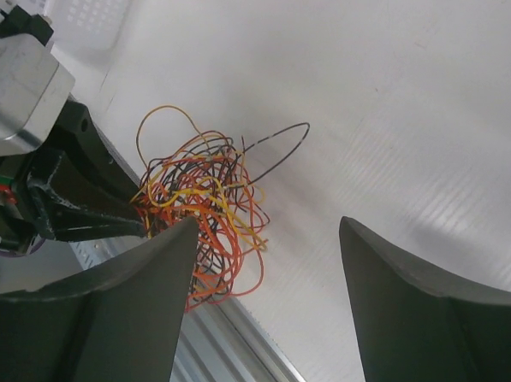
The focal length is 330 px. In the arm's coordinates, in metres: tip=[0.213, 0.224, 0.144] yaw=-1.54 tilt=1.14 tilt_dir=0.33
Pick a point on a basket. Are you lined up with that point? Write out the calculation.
Basket: pixel (88, 12)
Spot straight below the gripper: (360, 238)
Gap right in the image ≈ -0.320 m
Gap up in the image ≈ 0.297 m
Image right, in the arm's axes = (cos(yaw), sin(yaw)) = (cos(-1.54), sin(-1.54)) = (0.031, -1.000)
Image up, in the arm's axes = (-sin(yaw), cos(yaw)) = (1.000, 0.031)
Move = gap right × image right + gap up × image up = -0.320 × (0.031, -1.000) + 0.297 × (1.000, 0.031) = (0.287, 0.329) m
Target = tip + move = (0.213, 0.224) + (0.287, 0.329) = (0.500, 0.553) m
Length of the move = √(0.287² + 0.329²) = 0.437 m
Lined up (within 0.02 m)? 0.437 ≥ 0.02, so no
